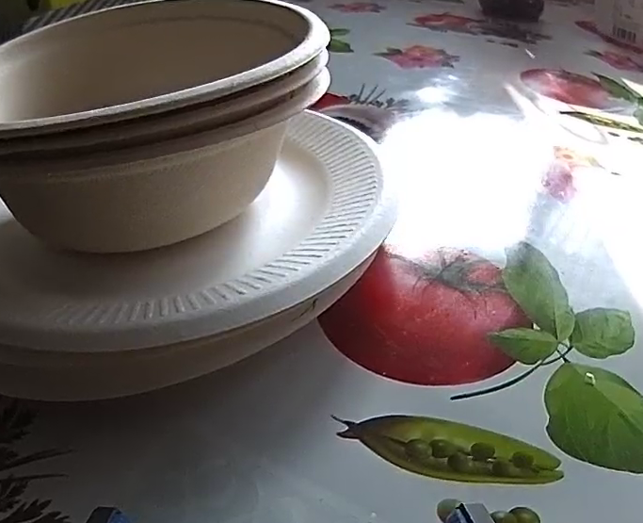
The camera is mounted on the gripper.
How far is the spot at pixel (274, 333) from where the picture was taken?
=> 15.3 cm
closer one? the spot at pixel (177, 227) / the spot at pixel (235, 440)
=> the spot at pixel (235, 440)
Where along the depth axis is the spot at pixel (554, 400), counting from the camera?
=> 14.9 cm
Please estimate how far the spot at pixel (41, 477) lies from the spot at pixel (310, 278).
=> 9.0 cm
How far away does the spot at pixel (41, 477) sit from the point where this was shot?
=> 13.3 cm
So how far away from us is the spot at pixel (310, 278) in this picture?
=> 15.3 cm
